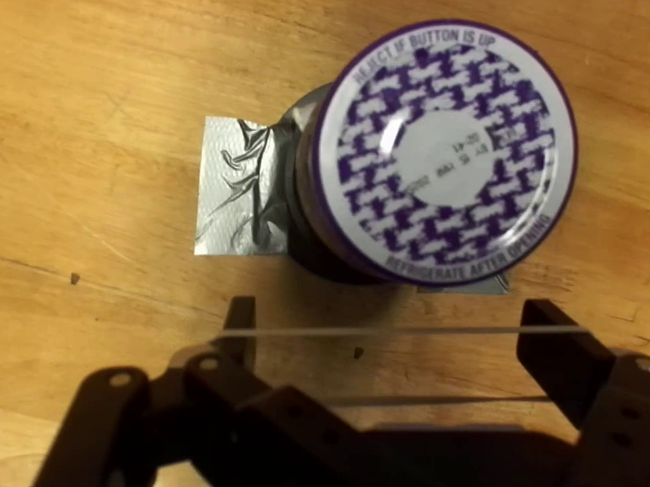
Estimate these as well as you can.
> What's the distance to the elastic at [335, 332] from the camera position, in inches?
Close to 10.1 inches.
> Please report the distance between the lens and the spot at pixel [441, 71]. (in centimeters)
Maybe 11.8 centimeters.
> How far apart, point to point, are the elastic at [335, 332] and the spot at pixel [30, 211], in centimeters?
approx 16.5 centimeters
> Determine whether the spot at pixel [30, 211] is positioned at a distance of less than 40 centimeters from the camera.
yes
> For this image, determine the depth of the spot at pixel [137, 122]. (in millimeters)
The camera is 240 millimeters from the spot at pixel [137, 122].
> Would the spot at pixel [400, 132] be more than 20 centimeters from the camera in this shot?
no
